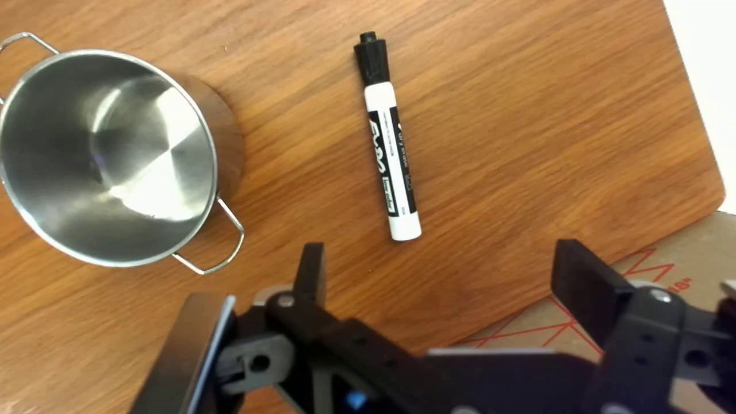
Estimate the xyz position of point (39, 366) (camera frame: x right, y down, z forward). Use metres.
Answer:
(-0.217, 0.104, 0.279)

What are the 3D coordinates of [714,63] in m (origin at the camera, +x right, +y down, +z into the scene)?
(0.213, -0.090, 0.261)

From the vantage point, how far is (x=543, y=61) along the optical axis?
254mm

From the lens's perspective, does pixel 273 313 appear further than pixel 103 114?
No

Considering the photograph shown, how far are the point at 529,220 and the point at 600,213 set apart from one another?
48 mm

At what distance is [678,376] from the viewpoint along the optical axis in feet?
0.38

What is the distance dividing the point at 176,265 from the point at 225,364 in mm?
200

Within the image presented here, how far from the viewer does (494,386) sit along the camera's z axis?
3.43 inches

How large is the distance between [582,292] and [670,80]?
19.6 centimetres

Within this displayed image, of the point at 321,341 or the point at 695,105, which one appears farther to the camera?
the point at 695,105

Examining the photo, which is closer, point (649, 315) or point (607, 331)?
point (649, 315)

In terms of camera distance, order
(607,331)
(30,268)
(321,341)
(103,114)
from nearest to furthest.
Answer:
(321,341), (607,331), (103,114), (30,268)

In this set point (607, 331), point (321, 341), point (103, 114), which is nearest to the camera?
point (321, 341)

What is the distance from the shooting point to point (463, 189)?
0.27 m

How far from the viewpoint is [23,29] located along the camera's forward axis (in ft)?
0.77

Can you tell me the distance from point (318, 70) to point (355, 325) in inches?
7.34

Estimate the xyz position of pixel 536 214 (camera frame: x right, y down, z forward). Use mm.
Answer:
(109, 4, 276)

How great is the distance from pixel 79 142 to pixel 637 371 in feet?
0.88

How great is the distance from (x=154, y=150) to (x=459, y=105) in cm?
18.5

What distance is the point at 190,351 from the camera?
3.73 inches

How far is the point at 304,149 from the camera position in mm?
257

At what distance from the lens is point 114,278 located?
0.880 ft

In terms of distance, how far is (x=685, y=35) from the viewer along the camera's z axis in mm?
256
